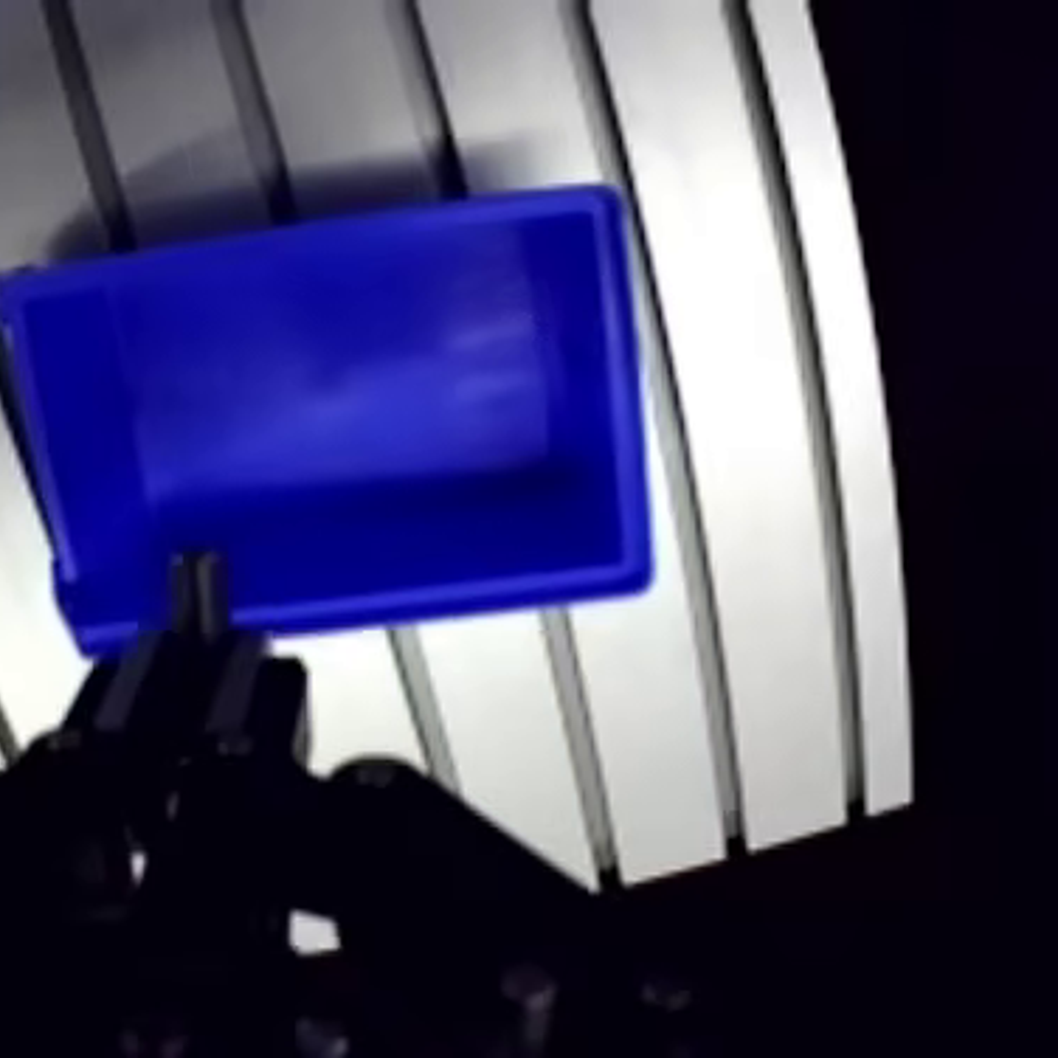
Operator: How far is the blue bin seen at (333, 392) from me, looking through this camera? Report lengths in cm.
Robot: 32.7 cm.
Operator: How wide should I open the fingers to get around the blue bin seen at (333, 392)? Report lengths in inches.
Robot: 4.0 in.
